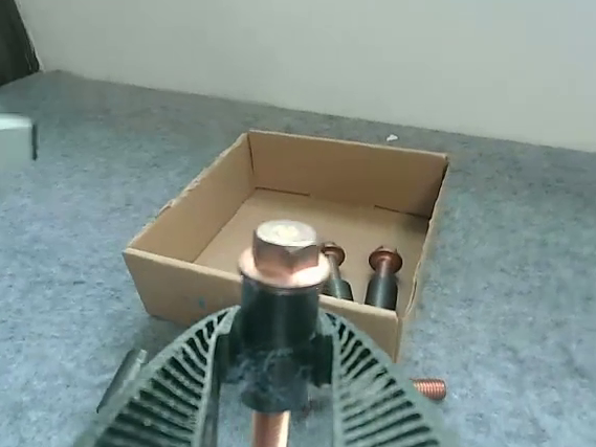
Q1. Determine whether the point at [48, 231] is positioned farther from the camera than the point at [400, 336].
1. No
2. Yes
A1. 2. Yes

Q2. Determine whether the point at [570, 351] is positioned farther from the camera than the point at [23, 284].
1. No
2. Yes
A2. 1. No

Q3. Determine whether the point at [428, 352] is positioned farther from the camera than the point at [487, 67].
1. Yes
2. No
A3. 2. No

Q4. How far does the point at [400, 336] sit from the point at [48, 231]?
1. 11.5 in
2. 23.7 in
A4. 1. 11.5 in

